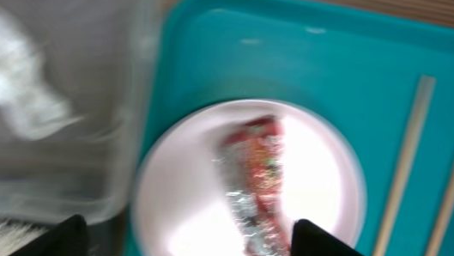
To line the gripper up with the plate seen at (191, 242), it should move 0 centimeters right and 13 centimeters down.
